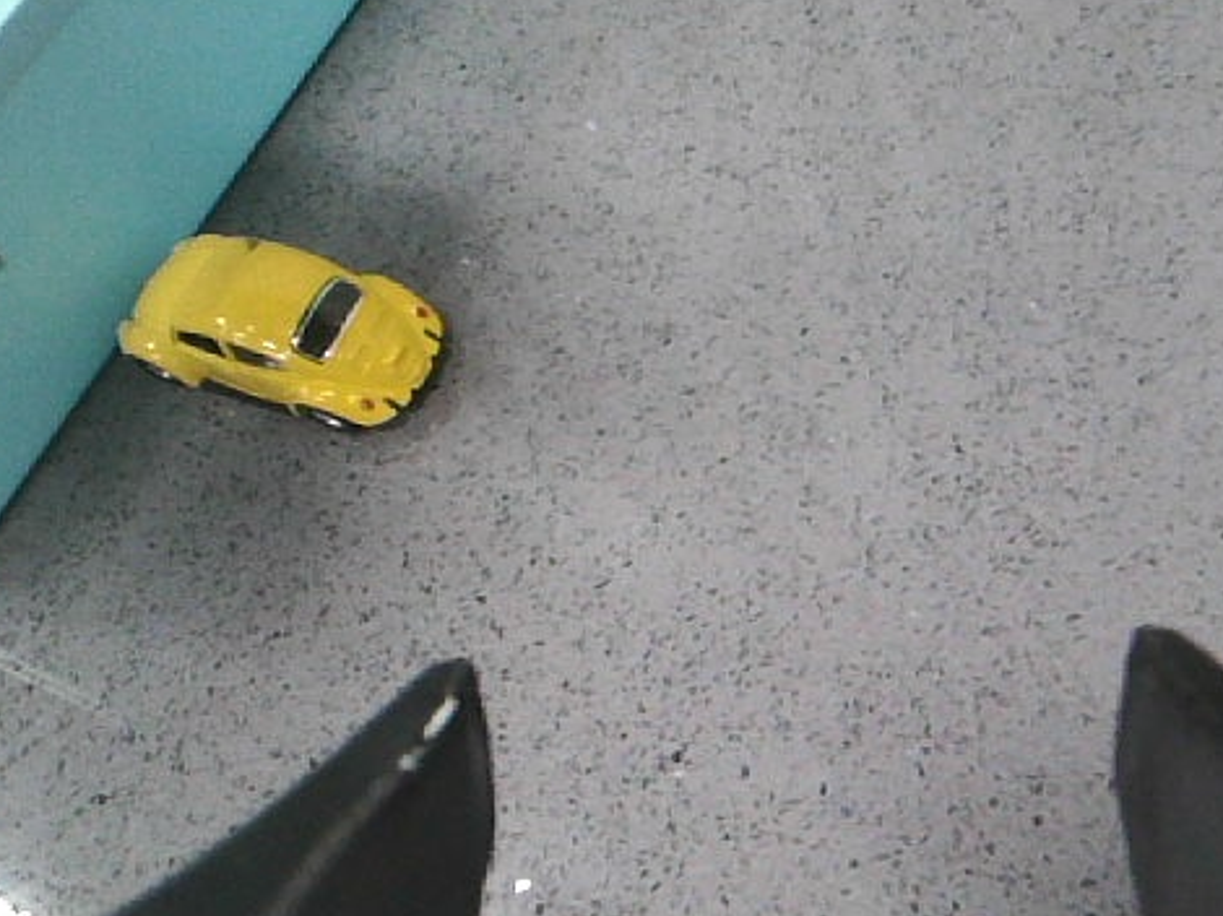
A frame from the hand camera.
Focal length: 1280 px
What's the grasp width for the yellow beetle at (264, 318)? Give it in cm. Close to 4.6 centimeters.
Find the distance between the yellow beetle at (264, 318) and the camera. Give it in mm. Roughly 370 millimeters from the viewpoint.
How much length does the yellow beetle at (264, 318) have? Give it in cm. around 9.3 centimeters
